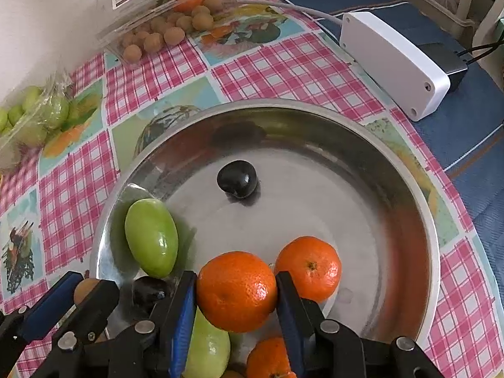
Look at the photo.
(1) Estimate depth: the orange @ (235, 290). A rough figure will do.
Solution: 4 in
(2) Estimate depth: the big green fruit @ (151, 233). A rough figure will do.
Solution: 6 in
